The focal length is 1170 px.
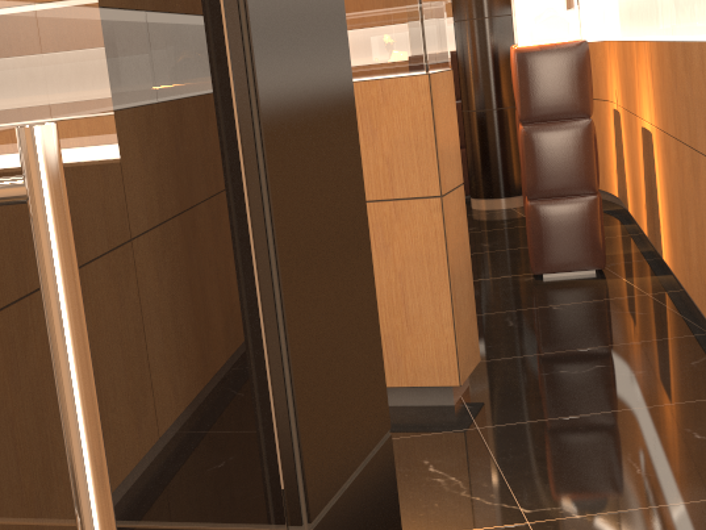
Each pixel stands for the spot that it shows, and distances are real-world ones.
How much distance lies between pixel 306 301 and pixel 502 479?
2.77 meters

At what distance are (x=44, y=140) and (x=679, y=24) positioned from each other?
18.0 ft

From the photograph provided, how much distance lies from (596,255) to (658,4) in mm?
1727

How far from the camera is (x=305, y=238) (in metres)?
1.62

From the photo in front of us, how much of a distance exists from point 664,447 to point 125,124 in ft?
12.0

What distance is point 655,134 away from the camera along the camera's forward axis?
7078 millimetres

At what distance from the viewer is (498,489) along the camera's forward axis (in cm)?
412

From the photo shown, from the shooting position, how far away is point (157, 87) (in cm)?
116

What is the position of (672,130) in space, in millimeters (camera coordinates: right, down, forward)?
(1728, -726, 6301)

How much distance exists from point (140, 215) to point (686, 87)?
16.3 ft

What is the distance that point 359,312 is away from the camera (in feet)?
5.98

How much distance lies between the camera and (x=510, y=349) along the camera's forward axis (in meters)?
5.96

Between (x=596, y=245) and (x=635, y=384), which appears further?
(x=596, y=245)

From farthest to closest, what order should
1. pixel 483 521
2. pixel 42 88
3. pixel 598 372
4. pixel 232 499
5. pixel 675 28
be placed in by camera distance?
pixel 675 28, pixel 598 372, pixel 483 521, pixel 232 499, pixel 42 88

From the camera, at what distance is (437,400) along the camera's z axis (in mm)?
5159

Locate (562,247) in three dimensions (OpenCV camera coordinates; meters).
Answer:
(1.34, -0.11, 7.48)

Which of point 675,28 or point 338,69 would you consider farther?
point 675,28

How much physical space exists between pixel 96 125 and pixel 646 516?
3.16 m

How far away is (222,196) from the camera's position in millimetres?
1381

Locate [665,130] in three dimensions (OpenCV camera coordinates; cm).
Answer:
(177, -76, 657)

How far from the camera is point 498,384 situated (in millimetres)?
5372

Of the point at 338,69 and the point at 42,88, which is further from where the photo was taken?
the point at 338,69

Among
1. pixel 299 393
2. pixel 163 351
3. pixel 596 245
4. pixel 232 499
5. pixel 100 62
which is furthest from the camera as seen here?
pixel 596 245
